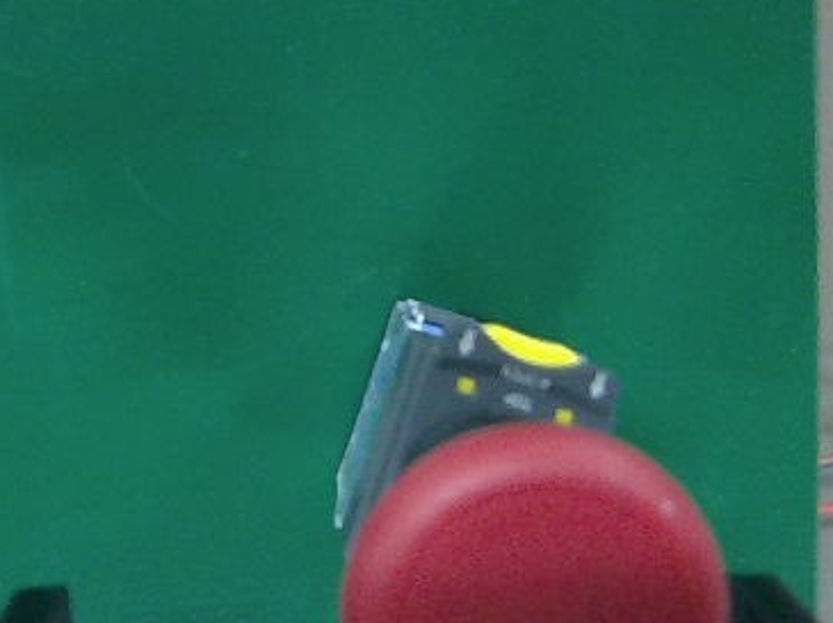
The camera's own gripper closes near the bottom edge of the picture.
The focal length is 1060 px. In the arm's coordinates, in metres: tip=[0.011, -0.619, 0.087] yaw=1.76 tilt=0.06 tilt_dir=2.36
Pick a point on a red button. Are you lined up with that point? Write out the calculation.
Red button: at (535, 601)
Where the gripper would land: (388, 603)
Gap right in the image ≈ 0.015 m
Gap up in the image ≈ 0.011 m
Image right, in the arm's axes = (cos(yaw), sin(yaw)) = (cos(1.76), sin(1.76)) = (-0.188, 0.982)
Image up, in the arm's axes = (-sin(yaw), cos(yaw)) = (-0.982, -0.188)
Move = gap right × image right + gap up × image up = 0.015 × (-0.188, 0.982) + 0.011 × (-0.982, -0.188) = (-0.014, 0.013) m
Target = tip + move = (0.011, -0.619) + (-0.014, 0.013) = (-0.003, -0.606) m
Length of the move = √((-0.014)² + 0.013²) = 0.019 m
Lined up (within 0.02 m)? 0.019 < 0.02, so yes
